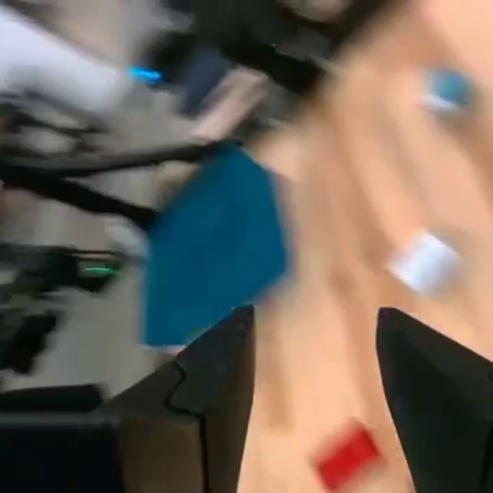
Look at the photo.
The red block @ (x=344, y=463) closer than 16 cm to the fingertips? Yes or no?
No
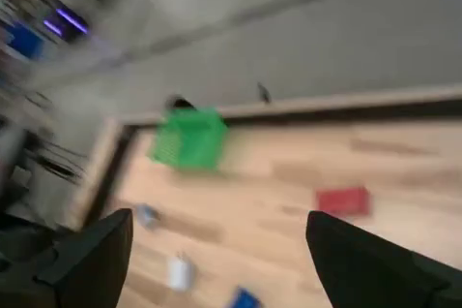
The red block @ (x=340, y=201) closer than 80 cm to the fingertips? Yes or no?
Yes
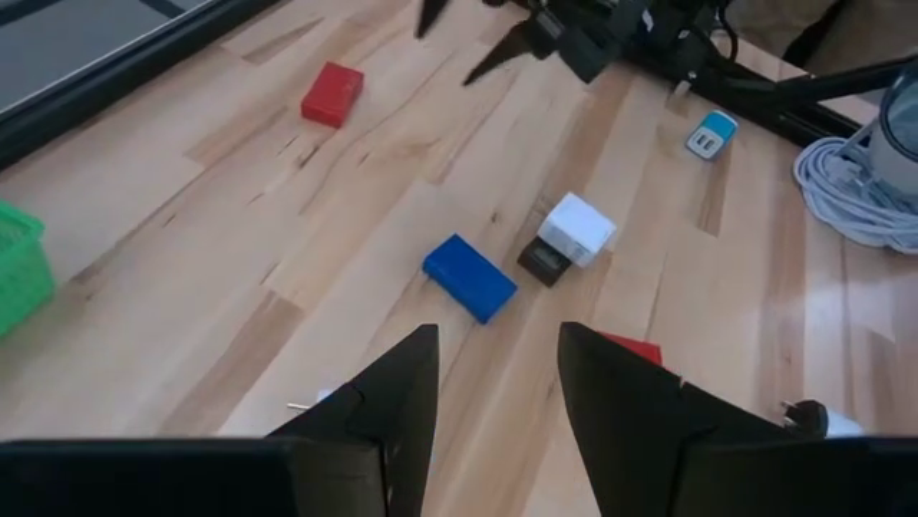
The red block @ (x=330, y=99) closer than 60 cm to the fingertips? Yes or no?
Yes
